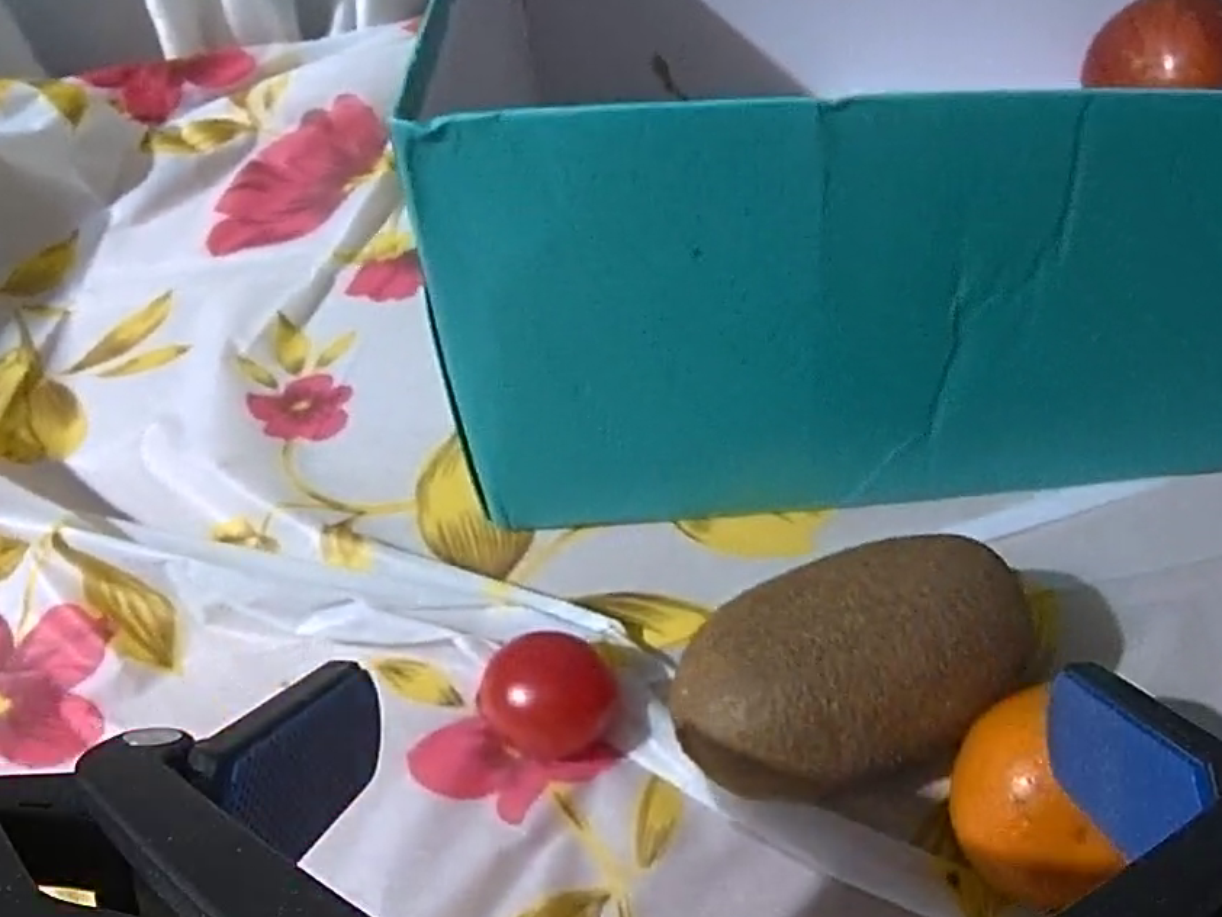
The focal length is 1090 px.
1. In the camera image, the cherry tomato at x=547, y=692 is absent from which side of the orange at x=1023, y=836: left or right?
Right.
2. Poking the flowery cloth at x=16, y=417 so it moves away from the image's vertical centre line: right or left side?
Right.
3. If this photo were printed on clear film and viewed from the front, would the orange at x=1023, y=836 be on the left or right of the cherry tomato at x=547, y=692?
Right.
